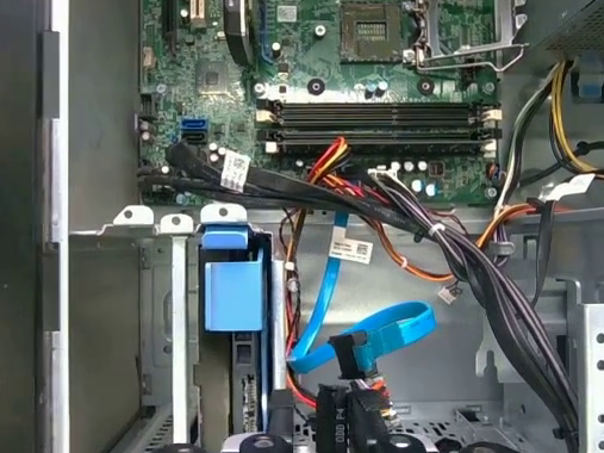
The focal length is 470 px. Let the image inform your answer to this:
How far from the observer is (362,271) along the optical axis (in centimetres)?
33.6

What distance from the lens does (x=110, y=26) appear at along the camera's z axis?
260 millimetres

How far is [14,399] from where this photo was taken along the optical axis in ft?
0.521

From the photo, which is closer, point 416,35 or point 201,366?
point 201,366

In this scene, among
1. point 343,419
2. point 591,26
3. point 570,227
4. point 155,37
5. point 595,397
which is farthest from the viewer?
point 155,37

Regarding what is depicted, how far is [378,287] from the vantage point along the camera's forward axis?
1.101 feet

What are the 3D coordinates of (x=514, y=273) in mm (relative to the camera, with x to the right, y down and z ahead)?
(129, 29, 288)

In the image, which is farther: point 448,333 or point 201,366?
point 448,333

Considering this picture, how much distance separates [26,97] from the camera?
0.529ft

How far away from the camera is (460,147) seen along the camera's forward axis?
30.5cm

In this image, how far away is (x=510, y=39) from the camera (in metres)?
0.301

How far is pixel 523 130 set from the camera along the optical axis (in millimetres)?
321

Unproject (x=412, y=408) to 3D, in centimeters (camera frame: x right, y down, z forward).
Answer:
(7.8, 12.8, 33.2)

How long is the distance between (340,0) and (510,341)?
24.4 cm

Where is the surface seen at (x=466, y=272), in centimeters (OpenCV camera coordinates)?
(8.8, 2.5, 25.5)

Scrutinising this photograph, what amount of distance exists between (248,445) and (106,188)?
0.177 metres

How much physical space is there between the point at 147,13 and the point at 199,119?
0.277ft

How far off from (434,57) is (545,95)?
78 millimetres

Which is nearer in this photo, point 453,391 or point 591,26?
point 591,26

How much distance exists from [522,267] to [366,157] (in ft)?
0.386

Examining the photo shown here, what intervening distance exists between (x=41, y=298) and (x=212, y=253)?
0.062 m

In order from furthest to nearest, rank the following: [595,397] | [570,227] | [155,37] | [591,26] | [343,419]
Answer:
[155,37] → [591,26] → [570,227] → [595,397] → [343,419]

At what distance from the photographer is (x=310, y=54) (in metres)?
0.323
